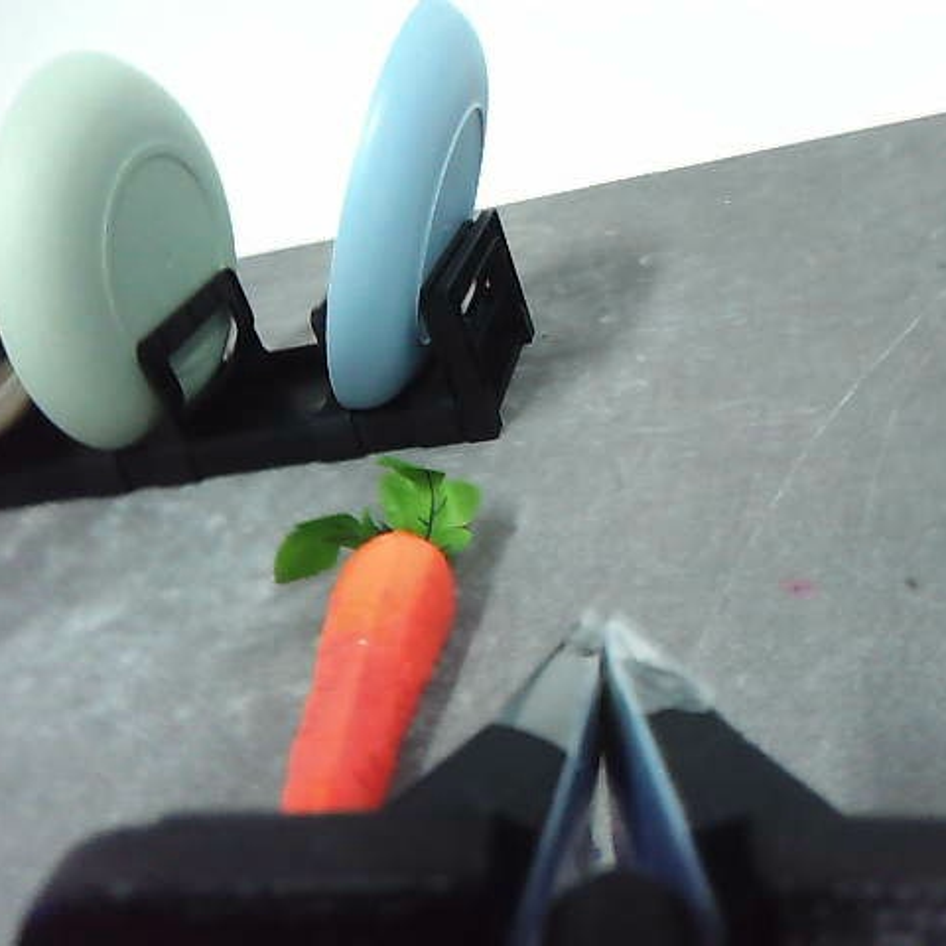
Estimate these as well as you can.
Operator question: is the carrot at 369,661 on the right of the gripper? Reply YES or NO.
NO
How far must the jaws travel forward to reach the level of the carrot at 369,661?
Estimated 124 millimetres.
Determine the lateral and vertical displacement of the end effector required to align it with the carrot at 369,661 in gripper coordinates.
It's 74 millimetres left and 85 millimetres down in the gripper's frame.
